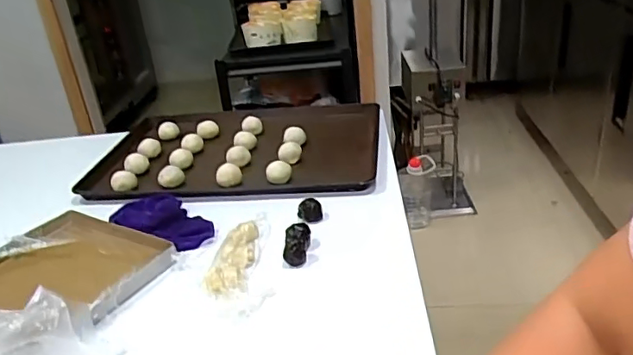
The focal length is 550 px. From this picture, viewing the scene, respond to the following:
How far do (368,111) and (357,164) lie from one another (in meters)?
0.17

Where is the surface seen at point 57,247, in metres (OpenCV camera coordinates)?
(-0.441, 0.120, 0.929)

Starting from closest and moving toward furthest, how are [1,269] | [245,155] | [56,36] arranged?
[1,269] < [245,155] < [56,36]

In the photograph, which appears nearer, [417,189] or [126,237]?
[126,237]

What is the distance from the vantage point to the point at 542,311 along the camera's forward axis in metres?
0.33

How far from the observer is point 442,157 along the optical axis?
2671 mm

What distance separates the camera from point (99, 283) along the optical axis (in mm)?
883

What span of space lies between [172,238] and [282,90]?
1579mm

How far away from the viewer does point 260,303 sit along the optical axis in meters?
0.77

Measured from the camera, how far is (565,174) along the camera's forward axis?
7.897 ft

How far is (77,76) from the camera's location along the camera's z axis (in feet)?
7.80

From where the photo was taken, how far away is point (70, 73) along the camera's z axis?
2334 mm

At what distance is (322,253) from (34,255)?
495 mm

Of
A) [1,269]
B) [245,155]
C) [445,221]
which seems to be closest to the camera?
[1,269]

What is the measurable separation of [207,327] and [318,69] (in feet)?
5.08

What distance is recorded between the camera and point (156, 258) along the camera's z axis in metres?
0.85

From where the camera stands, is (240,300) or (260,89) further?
(260,89)

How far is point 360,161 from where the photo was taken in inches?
47.04

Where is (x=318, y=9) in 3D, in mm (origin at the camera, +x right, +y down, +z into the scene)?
(10, -756, 2460)

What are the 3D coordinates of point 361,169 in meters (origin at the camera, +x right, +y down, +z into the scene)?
(0.100, -0.018, 1.202)

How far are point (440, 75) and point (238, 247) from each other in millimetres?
1575

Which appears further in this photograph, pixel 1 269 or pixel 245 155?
pixel 245 155

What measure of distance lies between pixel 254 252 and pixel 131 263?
19.9cm
